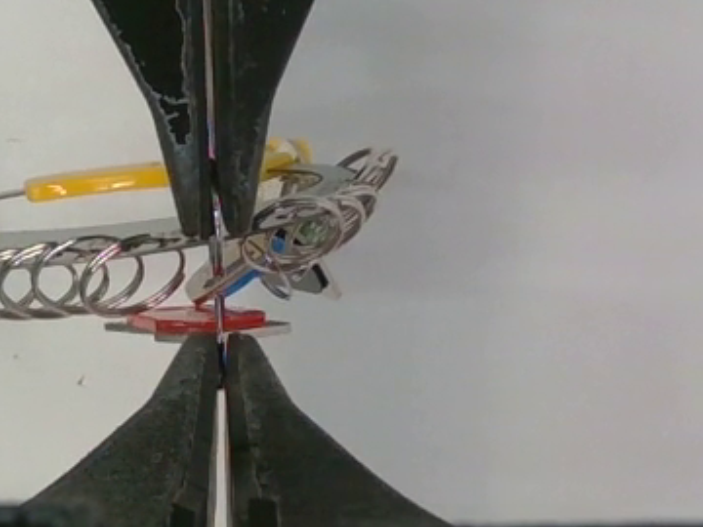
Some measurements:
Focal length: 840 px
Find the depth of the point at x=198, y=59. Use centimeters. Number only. 12.3
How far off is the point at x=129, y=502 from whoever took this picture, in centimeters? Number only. 7.7
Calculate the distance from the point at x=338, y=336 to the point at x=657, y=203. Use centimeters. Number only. 18.4
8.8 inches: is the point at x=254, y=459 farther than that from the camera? no
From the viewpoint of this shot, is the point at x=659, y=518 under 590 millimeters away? yes
